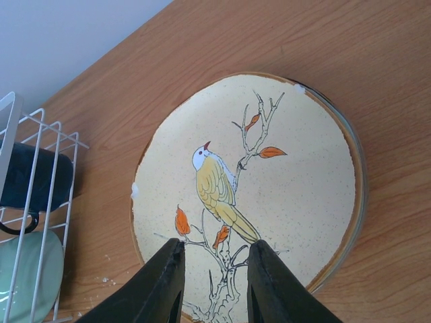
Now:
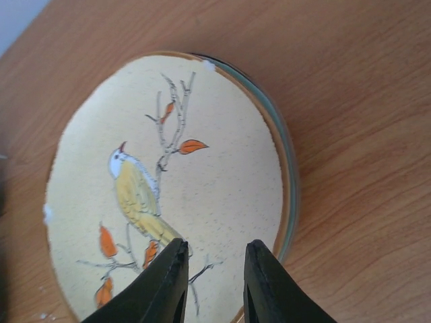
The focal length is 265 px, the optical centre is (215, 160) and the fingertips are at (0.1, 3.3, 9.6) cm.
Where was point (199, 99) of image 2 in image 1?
[283, 115]
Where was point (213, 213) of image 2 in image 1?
[284, 209]
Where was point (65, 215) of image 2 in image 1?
[148, 195]
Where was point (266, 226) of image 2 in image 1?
[335, 223]
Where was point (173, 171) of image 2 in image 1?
[252, 170]
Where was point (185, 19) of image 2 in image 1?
[271, 48]
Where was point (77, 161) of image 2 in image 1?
[165, 152]
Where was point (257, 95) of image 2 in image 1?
[339, 118]
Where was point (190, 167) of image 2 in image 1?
[268, 169]
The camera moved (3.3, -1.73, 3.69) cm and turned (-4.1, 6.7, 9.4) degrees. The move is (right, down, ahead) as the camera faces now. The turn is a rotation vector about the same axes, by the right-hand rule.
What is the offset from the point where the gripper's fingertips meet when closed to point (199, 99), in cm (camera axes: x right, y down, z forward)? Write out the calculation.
In image 1: (283, 115)
Lens distortion: small
Without the rotation = (283, 115) rotated by (4.1, -6.7, -9.4) degrees = (242, 88)
Parallax in x = 242 − 199 = 43 px
Pixels from centre = 242 − 215 = 27 px
Depth = (focal length × move right − pixels from centre × move ahead) ÷ parallax = (265 × 3.3 − 27 × 3.69) ÷ 43 = (874.5 − 99.63) ÷ 43 = 774.87 ÷ 43 = 18.0 cm
Right of the camera = (x − centre x) × depth ÷ focal length = (199 − 215) × 18.0 ÷ 265 = -1.1 cm
Down from the camera = (y − centre y) × depth ÷ focal length = (99 − 160) × 18.0 ÷ 265 = -4.1 cm
From the fingertips = (right, down, depth) − fingertips = (-1.1, -4.1, 18.0) − (0.1, 3.3, 9.6) = (-1.2, -7.4, 8.4) cm
Would closing now pinch that exact spot? no
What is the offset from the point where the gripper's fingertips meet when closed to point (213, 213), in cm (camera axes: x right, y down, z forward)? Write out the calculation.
In image 1: (284, 209)
Lens distortion: small
Without the rotation = (284, 209) rotated by (4.1, -6.7, -9.4) degrees = (257, 180)
Parallax in x = 257 − 213 = 44 px
Pixels from centre = 257 − 215 = 42 px
Depth = (focal length × move right − pixels from centre × move ahead) ÷ parallax = (265 × 3.3 − 42 × 3.69) ÷ 44 = (874.5 − 154.98) ÷ 44 = 719.52 ÷ 44 = 16.4 cm
Right of the camera = (x − centre x) × depth ÷ focal length = (213 − 215) × 16.4 ÷ 265 = -0.1 cm
Down from the camera = (y − centre y) × depth ÷ focal length = (213 − 160) × 16.4 ÷ 265 = 3.3 cm
From the fingertips = (right, down, depth) − fingertips = (-0.1, 3.3, 16.4) − (0.1, 3.3, 9.6) = (-0.2, 0.0, 6.8) cm
Would closing now pinch that exact spot? no
